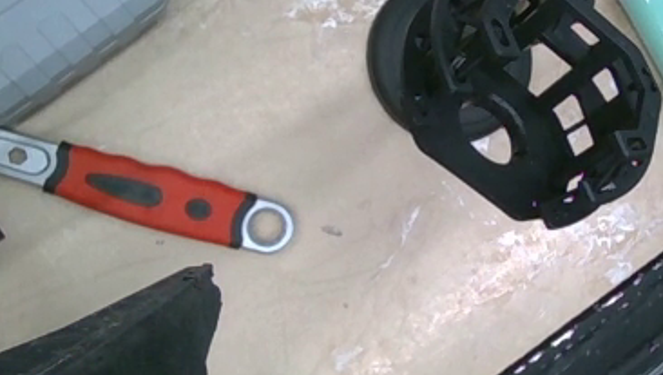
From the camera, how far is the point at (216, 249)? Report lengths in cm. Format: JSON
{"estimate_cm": 49}
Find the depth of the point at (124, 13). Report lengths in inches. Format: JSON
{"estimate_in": 17}
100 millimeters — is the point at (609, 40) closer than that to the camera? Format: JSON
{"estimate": false}
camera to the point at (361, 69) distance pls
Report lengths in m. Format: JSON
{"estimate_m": 0.50}
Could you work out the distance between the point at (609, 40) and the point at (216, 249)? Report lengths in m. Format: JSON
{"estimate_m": 0.28}
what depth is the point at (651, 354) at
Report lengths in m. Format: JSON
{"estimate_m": 0.52}
